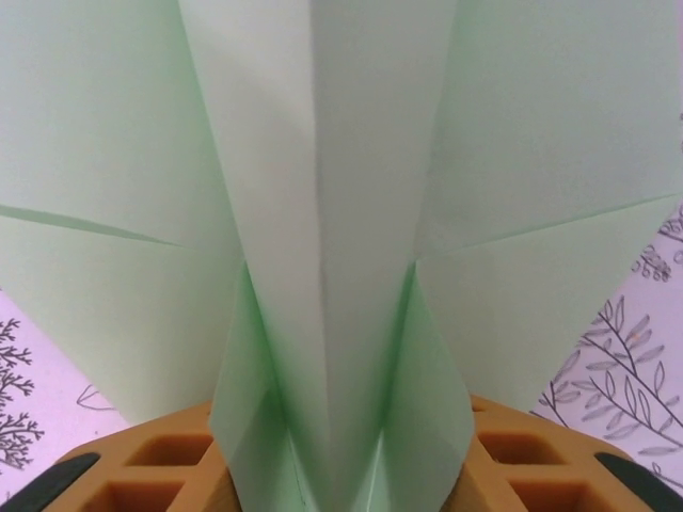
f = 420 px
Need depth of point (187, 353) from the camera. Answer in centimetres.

That's 9.0 centimeters.

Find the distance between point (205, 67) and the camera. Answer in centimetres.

Its depth is about 7.7 centimeters.

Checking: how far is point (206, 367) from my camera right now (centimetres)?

It's roughly 9.1 centimeters from the lens.

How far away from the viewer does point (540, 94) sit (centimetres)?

Estimated at 8.0 centimeters.

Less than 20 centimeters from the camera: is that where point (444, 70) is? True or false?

True

